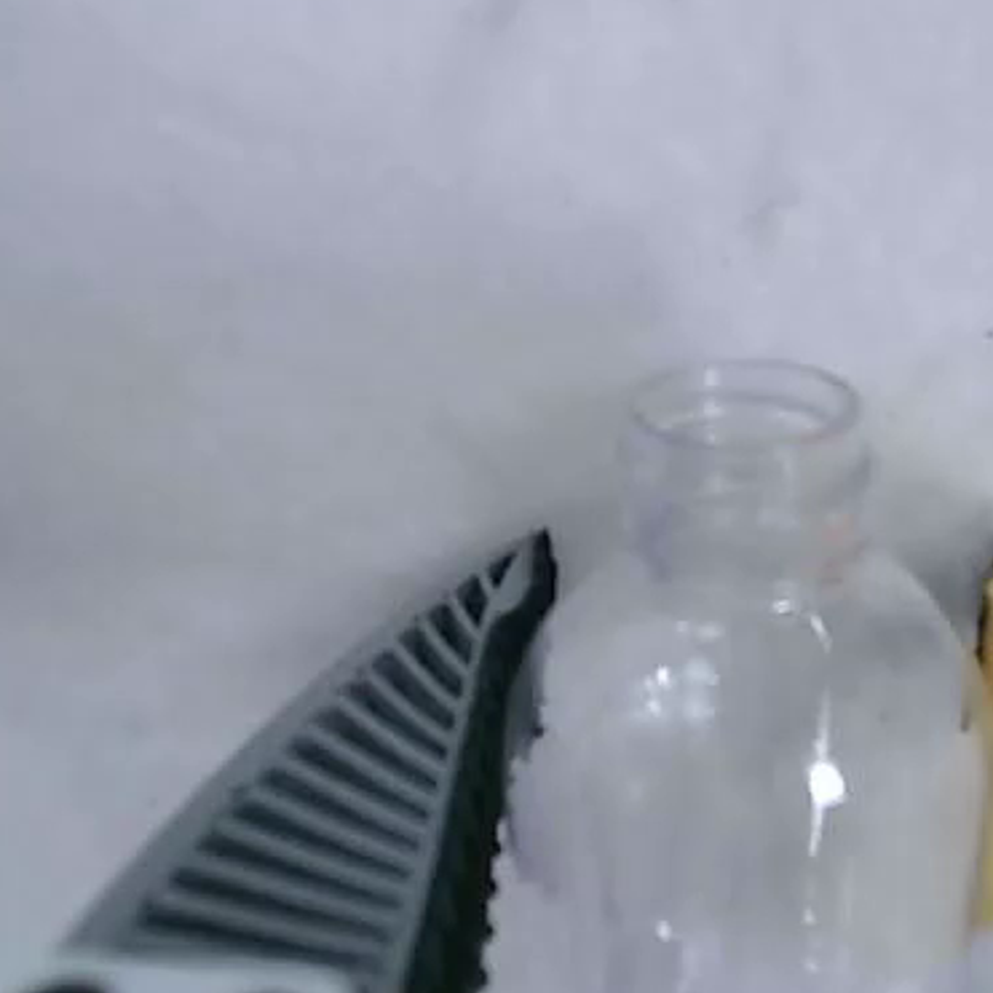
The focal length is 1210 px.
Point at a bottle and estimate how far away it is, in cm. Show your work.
Pixel: (753, 780)
Opposite edges: (542, 694), (980, 694)
Size in the image = 980 - 542 = 438 px
Actual size ≈ 4.6 cm
Distance from the camera = focal length × actual size / size in the image = 1210 × 4.6 / 438 = 12.7 cm
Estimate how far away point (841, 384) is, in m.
0.112
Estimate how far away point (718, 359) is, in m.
0.112
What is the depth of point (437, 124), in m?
0.105
